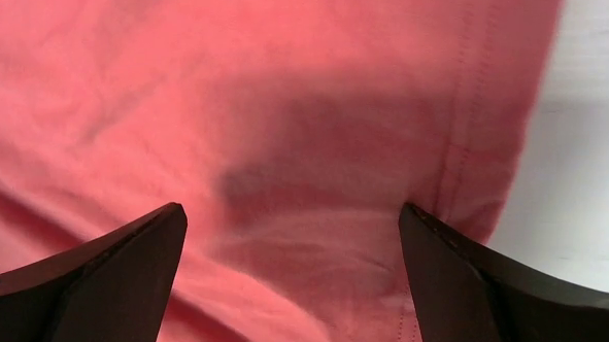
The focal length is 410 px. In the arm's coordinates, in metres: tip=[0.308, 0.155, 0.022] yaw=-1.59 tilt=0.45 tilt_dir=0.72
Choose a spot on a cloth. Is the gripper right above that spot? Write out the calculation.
Cloth: pixel (290, 76)
Where the gripper would land: (300, 201)
Error right in the image: about -0.004 m
Error up in the image: about 0.048 m
Image right, in the arm's axes = (cos(yaw), sin(yaw)) = (cos(-1.59), sin(-1.59)) = (-0.019, -1.000)
Image up, in the arm's axes = (-sin(yaw), cos(yaw)) = (1.000, -0.019)
Move = error right * image right + error up * image up = -0.004 * (-0.019, -1.000) + 0.048 * (1.000, -0.019) = (0.048, 0.003) m
New position = tip + move = (0.308, 0.155) + (0.048, 0.003) = (0.356, 0.158) m
Distance to move = sqrt(0.048^2 + 0.003^2) = 0.048 m
Lined up (within 0.02 m)? 0.048 >= 0.02, so no
